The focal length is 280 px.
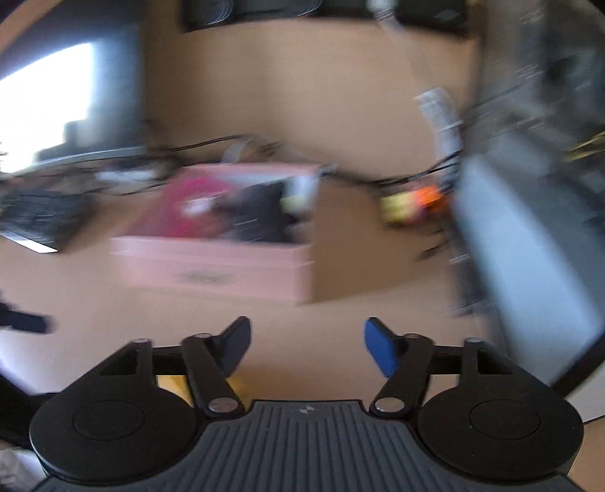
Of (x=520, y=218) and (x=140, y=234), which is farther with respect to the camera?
(x=140, y=234)

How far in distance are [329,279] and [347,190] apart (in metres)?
0.23

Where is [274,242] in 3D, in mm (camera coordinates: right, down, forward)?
(-31, -12, 264)

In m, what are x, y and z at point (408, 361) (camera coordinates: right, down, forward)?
(0.030, 0.032, 0.076)

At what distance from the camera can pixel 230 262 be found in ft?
0.81

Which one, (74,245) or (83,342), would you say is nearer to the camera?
(83,342)

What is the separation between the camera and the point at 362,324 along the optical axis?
0.26 meters

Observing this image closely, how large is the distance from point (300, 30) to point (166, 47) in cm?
27.1

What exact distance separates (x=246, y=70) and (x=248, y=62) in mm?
16

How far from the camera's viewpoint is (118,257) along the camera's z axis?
32.3 cm

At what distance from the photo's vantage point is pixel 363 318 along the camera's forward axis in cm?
26.5

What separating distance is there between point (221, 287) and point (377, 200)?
0.30 m

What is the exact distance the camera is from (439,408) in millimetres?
52

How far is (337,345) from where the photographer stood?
240 millimetres

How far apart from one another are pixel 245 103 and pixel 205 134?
106 mm

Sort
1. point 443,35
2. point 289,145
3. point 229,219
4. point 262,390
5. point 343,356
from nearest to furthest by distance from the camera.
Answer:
point 262,390
point 343,356
point 229,219
point 443,35
point 289,145

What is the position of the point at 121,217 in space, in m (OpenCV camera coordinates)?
(-0.316, -0.063, 0.403)

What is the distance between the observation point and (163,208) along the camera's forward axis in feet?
1.09

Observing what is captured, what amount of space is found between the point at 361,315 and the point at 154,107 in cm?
56.8

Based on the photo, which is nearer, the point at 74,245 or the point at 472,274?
the point at 472,274

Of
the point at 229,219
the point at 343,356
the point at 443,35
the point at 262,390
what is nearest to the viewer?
the point at 262,390

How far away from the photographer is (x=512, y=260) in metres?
0.21

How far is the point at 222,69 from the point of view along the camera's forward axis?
16.28 inches
